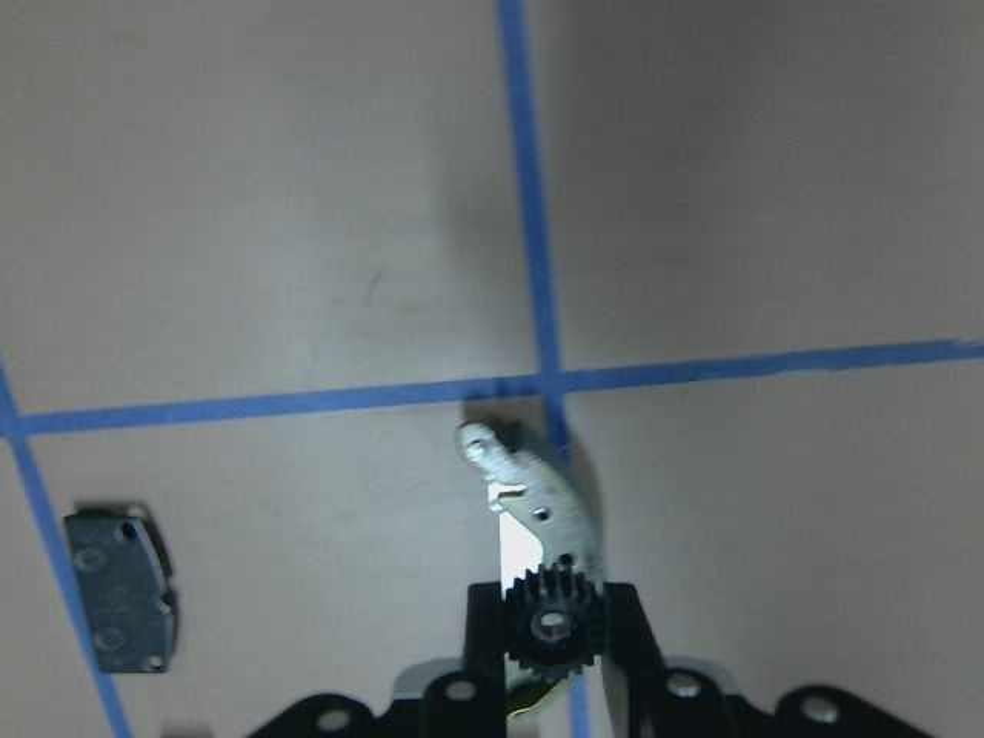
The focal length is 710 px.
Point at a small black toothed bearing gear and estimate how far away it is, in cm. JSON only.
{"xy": [555, 608], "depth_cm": 14.9}
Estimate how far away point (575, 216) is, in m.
0.282
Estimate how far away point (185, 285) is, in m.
0.292
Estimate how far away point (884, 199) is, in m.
0.279
